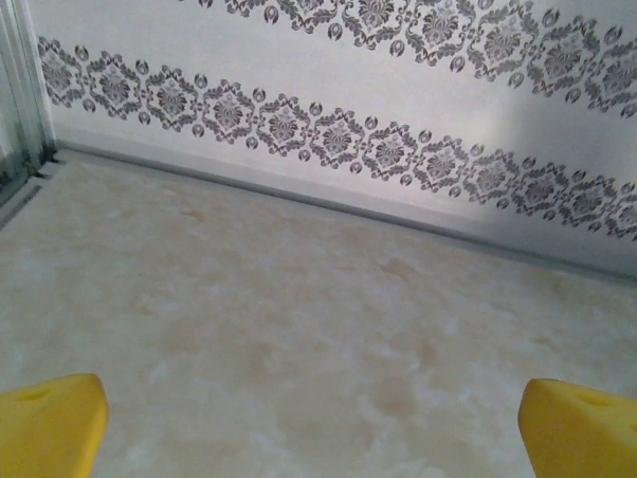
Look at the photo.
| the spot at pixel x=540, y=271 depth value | 48.3 centimeters |
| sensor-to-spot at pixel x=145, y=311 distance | 32.7 centimeters |
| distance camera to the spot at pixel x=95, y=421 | 8.9 centimeters |
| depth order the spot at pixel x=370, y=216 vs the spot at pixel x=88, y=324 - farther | the spot at pixel x=370, y=216 |
